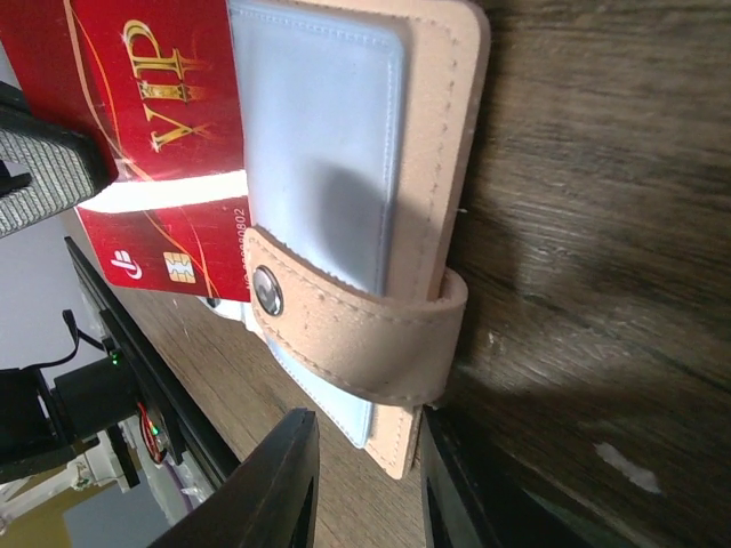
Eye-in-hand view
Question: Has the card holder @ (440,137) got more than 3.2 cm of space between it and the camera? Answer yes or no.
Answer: Yes.

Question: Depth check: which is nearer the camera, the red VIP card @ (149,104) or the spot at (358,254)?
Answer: spot at (358,254)

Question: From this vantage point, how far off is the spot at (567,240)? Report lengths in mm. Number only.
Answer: 61

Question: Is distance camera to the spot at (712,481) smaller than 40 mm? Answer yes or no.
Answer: No.

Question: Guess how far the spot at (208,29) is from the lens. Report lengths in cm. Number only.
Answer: 9.4

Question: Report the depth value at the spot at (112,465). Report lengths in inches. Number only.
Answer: 49.4

